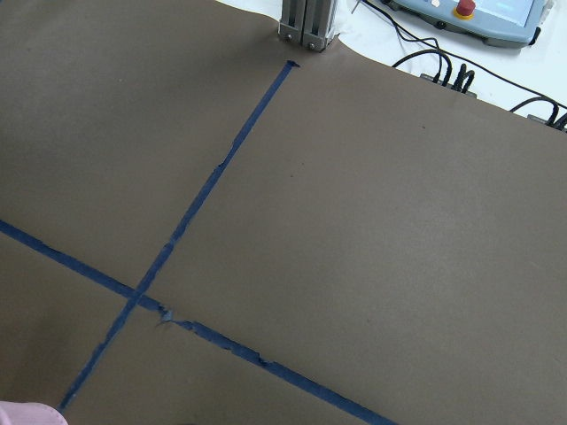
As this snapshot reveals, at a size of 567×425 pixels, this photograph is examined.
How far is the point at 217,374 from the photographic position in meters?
0.35

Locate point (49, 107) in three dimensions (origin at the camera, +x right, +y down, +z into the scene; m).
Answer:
(-0.272, -0.120, 0.473)

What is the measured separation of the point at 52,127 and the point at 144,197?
0.14m

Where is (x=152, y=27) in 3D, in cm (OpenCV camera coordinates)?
(-17.6, -24.6, 54.5)

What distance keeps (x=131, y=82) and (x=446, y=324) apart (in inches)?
17.44

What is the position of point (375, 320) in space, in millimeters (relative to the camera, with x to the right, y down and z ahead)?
(84, 102, 381)

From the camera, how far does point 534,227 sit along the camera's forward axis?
0.44m

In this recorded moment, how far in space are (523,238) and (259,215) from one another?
279 mm

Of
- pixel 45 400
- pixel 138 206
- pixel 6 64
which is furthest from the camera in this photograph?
pixel 6 64

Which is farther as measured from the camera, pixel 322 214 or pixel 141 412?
pixel 322 214

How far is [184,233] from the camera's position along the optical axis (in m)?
0.41

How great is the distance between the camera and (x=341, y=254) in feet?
1.35

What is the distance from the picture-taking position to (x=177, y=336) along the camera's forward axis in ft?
1.19

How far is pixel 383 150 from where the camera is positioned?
47.4cm

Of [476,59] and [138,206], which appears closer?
[138,206]

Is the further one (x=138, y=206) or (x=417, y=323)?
(x=138, y=206)

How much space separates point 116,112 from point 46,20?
0.19 m

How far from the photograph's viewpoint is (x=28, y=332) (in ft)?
1.17

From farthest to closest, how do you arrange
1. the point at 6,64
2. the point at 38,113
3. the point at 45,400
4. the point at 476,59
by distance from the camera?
the point at 476,59, the point at 6,64, the point at 38,113, the point at 45,400

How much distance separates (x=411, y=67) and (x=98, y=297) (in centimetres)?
57.8

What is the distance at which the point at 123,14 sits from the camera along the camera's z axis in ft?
1.81

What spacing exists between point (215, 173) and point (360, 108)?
195 mm

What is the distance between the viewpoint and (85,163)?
1.444ft
